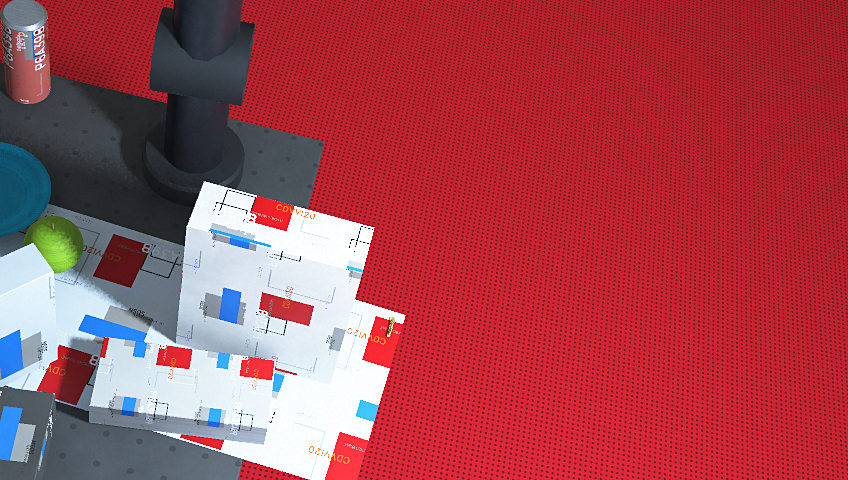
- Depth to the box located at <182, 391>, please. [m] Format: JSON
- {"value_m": 1.38}
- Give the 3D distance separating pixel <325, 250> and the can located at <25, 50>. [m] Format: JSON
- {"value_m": 0.49}
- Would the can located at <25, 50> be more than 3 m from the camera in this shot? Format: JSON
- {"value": false}
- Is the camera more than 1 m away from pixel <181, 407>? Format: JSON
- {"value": true}
